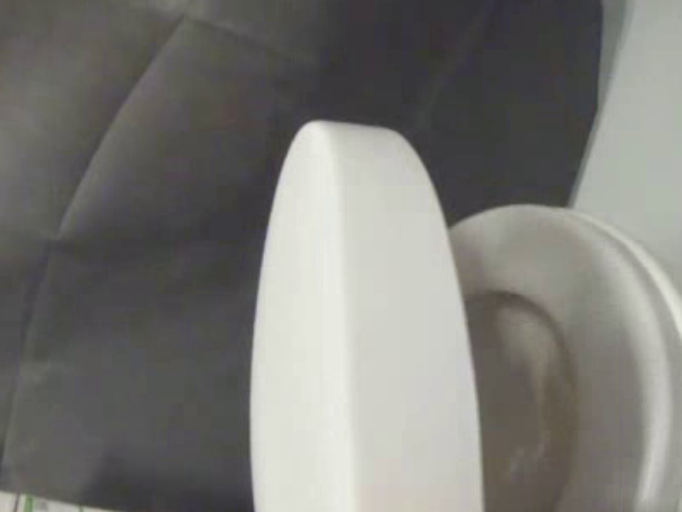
Give the depth of the black cloth wall located at (x=153, y=138) relative to the camera.
A) 100 cm
B) 24 cm
C) 62 cm
D) 39 cm
Answer:
C)
Give the depth of pixel (x=77, y=266) relative to the camera.
A) 22 cm
B) 13 cm
C) 62 cm
D) 36 cm
Answer:
C)
Give the depth of pixel (x=99, y=148) relative to the camera.
A) 93 cm
B) 60 cm
Answer:
B)
Give the depth of pixel (x=497, y=106) relative to the camera.
A) 35 cm
B) 114 cm
C) 77 cm
D) 52 cm
Answer:
C)
Give the depth of pixel (x=325, y=87) relative to the camera.
A) 36 cm
B) 239 cm
C) 68 cm
D) 127 cm
Answer:
C)
Give the depth of pixel (x=155, y=366) relative to the camera.
A) 103 cm
B) 66 cm
Answer:
B)
Tell me if pixel (x=257, y=218) is farther away than pixel (x=419, y=497).
A) Yes
B) No
Answer:
A)
